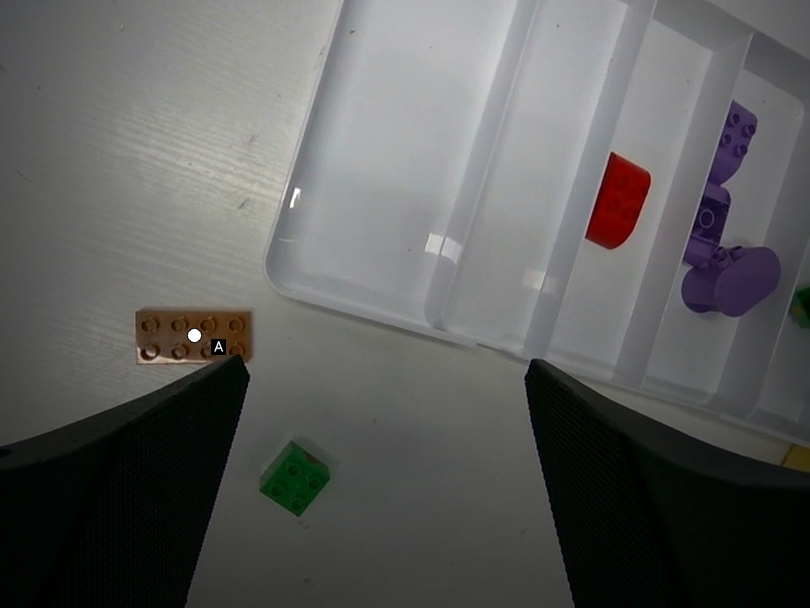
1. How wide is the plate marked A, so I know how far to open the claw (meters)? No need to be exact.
0.03 m
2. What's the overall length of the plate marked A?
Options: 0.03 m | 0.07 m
0.07 m
